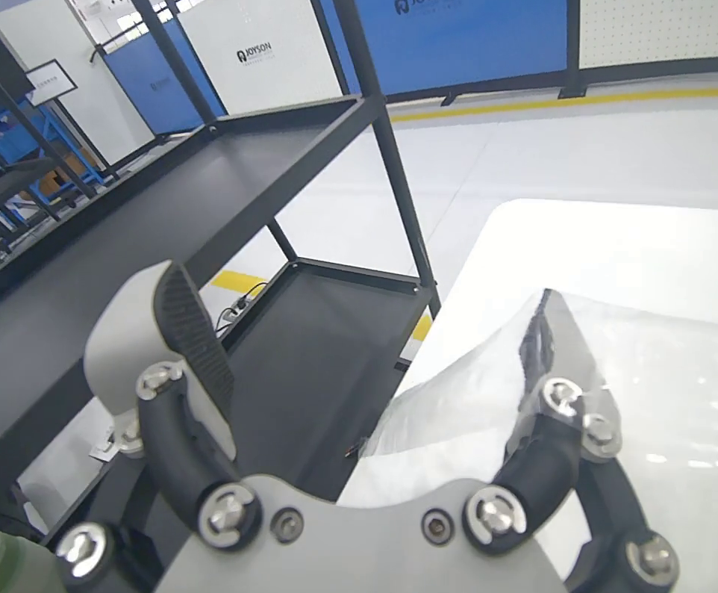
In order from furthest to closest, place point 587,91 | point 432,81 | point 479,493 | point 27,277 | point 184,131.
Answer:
point 184,131, point 432,81, point 587,91, point 27,277, point 479,493

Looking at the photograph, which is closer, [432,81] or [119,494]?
[119,494]

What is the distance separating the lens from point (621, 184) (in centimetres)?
125.9

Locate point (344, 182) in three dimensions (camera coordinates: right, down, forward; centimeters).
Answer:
(-7.9, -63.3, 195.1)

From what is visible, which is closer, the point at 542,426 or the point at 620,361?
the point at 542,426

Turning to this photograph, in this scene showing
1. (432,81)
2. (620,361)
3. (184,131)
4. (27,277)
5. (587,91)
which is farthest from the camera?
(184,131)

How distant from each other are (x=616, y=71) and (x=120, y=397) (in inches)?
94.62

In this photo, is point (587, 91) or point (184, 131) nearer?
point (587, 91)

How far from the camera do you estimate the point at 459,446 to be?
0.23m

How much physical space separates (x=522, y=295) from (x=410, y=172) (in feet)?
5.41

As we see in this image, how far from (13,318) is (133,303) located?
37.1 cm

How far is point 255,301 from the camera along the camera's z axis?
78.5 centimetres

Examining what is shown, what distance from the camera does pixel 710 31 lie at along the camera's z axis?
4.429 ft

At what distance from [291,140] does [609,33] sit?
79.32 inches

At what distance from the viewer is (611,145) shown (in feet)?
4.69

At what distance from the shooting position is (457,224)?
1.41 meters

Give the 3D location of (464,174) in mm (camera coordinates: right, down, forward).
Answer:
(496, -572, 1633)

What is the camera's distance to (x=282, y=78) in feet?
8.61

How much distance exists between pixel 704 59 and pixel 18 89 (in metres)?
4.20

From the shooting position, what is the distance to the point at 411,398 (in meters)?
0.26

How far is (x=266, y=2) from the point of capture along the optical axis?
2221 millimetres

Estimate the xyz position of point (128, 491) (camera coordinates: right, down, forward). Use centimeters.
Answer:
(-4.8, 4.1, 7.4)

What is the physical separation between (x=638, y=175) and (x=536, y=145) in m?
0.48
